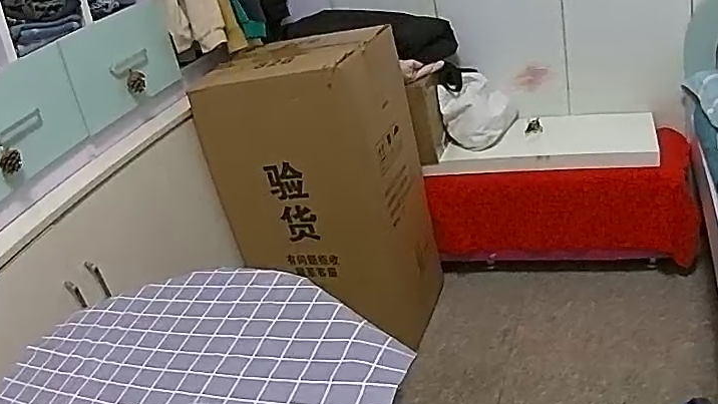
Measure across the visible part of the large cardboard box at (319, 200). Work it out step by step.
Actual size ≈ 52.7 cm
Edges: (228, 218), (421, 180)
Size in the image = √((421 - 228)² + (218 - 180)²) = 197 px
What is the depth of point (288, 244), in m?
1.580
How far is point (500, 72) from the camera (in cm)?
194.1
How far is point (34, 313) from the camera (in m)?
0.986
